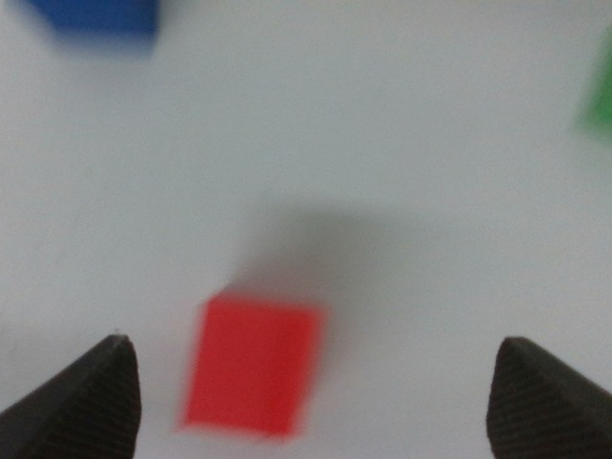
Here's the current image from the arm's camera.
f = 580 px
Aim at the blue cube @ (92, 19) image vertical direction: Up.
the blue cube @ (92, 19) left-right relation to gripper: Left.
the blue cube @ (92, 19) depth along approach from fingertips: 17.9 centimetres.
